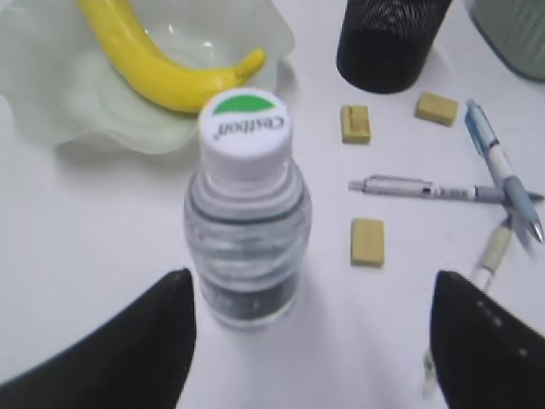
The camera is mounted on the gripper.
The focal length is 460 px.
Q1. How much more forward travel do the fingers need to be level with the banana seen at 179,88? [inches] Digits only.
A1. 9.3

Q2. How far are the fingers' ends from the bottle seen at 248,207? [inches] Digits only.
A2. 2.1

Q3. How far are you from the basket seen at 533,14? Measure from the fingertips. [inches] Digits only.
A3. 13.8

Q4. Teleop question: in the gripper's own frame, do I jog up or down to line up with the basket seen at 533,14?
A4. up

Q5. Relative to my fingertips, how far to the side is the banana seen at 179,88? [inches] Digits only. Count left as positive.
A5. 3.6

